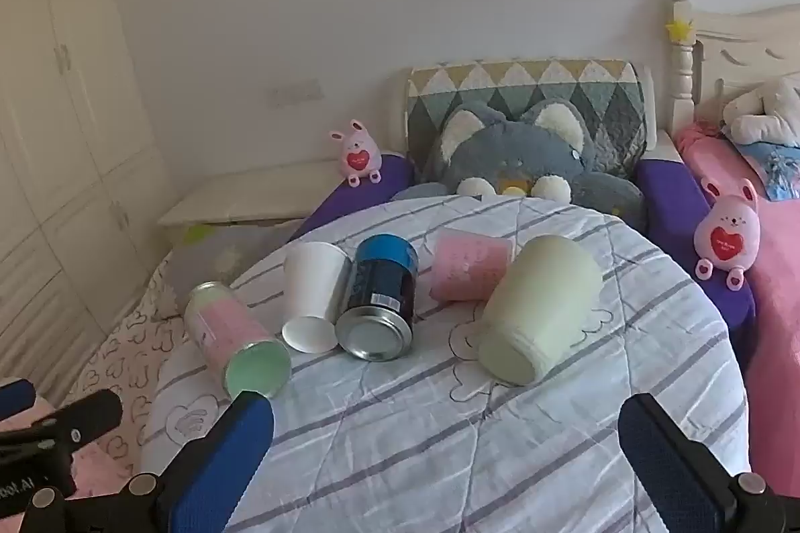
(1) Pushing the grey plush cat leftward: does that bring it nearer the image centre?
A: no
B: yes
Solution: B
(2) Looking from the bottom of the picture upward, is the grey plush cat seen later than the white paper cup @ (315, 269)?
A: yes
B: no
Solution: A
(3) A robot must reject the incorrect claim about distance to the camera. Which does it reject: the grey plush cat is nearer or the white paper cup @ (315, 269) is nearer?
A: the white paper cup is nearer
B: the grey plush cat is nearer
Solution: B
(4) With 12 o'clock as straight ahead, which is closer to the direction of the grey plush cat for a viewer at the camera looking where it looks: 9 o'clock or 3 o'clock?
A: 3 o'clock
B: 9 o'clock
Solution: A
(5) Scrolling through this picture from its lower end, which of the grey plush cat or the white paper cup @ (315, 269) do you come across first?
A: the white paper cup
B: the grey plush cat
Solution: A
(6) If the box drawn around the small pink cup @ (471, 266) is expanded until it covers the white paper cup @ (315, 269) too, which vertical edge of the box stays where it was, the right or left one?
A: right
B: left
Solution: A
